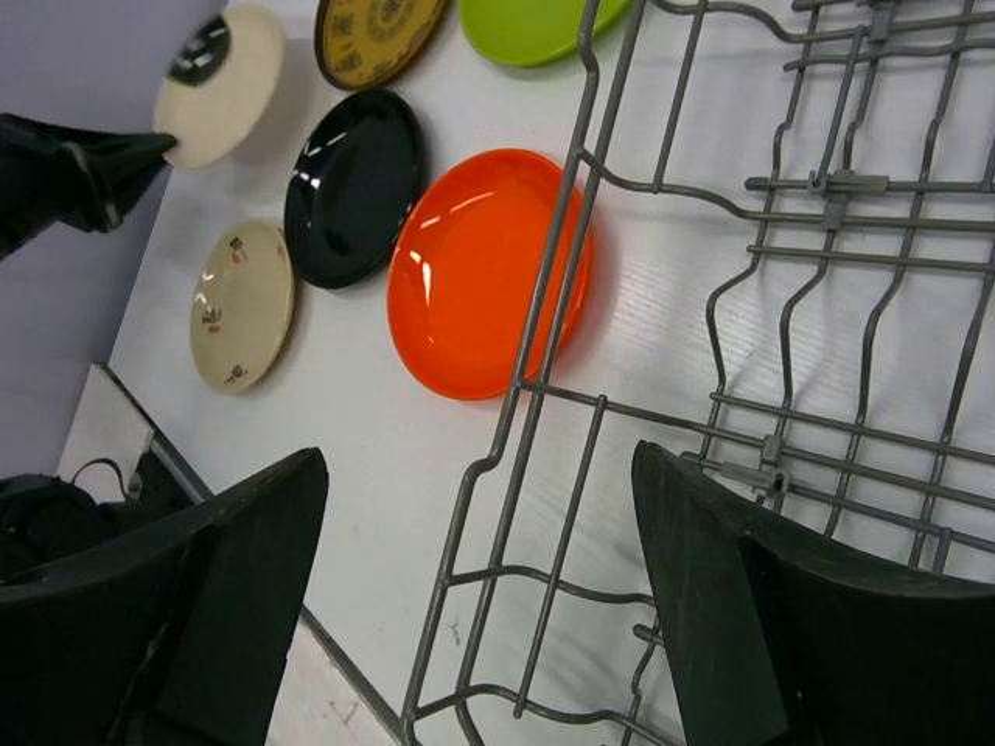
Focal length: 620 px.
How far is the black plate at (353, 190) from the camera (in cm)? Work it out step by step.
Actual span ≈ 14.8 cm
Edges: (308, 282), (397, 95)
Span in pixels = √((397 − 308)² + (282 − 95)²) = 207 px
Depth = focal length × actual span / span in pixels = 620 × 14.8 / 207 = 44.3 cm
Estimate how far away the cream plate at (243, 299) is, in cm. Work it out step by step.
Actual span ≈ 14.8 cm
Edges: (222, 390), (264, 223)
Span in pixels = √((264 − 222)² + (390 − 223)²) = 172 px
Depth = focal length × actual span / span in pixels = 620 × 14.8 / 172 = 53.3 cm
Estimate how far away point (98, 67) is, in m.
0.606
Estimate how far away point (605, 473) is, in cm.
31.5
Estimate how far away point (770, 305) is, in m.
0.275
